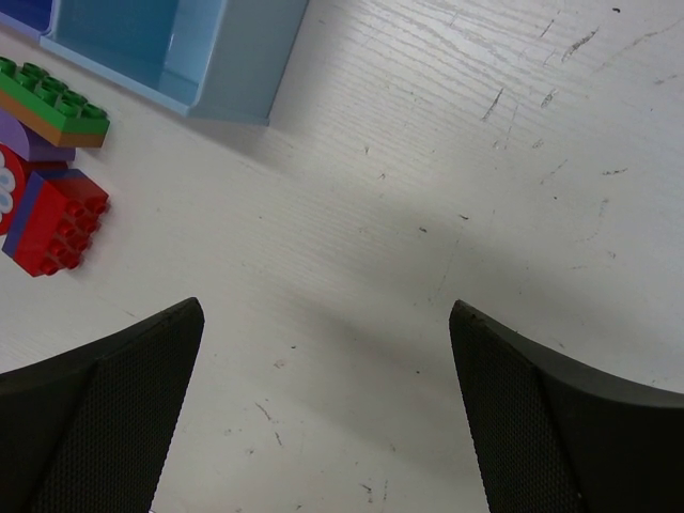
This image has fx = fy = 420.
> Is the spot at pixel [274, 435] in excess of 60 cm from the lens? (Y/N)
N
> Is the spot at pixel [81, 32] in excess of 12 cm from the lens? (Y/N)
Y
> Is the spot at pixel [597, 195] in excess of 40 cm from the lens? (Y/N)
N
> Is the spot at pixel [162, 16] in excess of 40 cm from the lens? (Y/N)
N
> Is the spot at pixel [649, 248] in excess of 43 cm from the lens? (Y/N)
N
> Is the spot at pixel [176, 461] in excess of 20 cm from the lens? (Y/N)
Y
